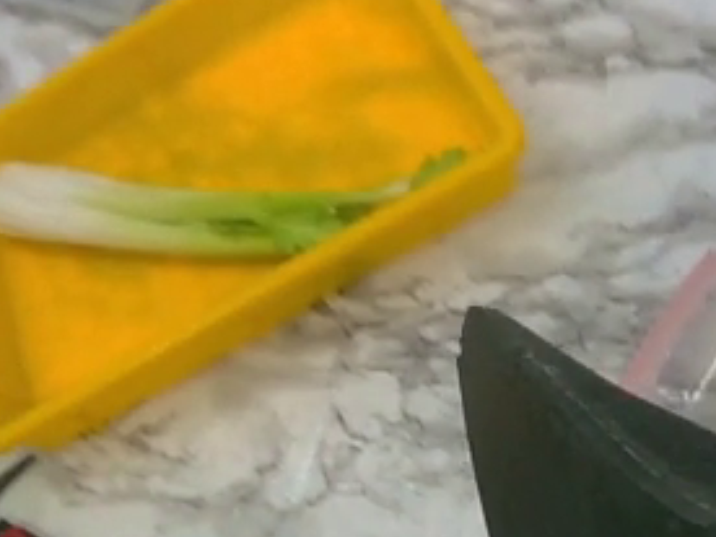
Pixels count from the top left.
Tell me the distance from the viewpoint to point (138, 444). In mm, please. Its depth is about 632 millimeters.
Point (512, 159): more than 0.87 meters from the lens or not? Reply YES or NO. NO
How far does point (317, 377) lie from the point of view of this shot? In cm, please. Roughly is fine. The depth is 61 centimeters.
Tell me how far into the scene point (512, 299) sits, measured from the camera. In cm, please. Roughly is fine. About 59 centimeters from the camera.
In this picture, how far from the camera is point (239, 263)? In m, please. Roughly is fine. I'd say 0.65 meters.
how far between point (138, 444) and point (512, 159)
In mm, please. Close to 286 millimeters.
